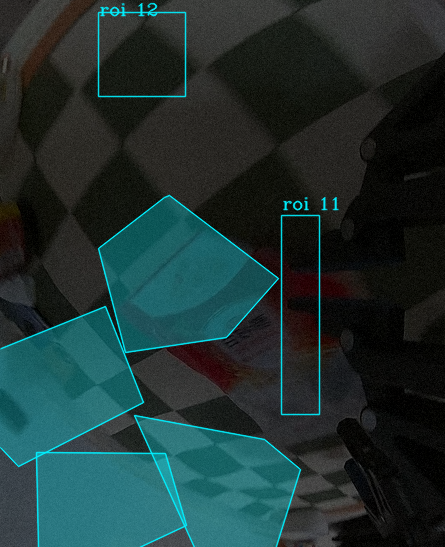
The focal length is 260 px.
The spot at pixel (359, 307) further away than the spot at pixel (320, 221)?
no
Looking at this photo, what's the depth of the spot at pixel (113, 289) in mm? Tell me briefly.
Estimated at 199 millimeters.
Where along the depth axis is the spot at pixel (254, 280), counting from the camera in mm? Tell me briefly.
Looks like 162 millimeters.
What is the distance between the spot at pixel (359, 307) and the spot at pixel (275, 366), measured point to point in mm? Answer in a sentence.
It's about 124 millimeters.
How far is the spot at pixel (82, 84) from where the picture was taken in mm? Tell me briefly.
Around 137 millimeters.
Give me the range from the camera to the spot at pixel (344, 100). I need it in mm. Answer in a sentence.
I'd say 112 millimeters.
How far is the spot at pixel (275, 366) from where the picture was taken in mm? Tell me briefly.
Somewhere near 184 millimeters.
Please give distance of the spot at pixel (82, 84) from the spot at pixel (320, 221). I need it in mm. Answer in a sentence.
They're about 200 millimeters apart.
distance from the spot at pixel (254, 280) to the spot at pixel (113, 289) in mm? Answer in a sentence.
They're about 115 millimeters apart.
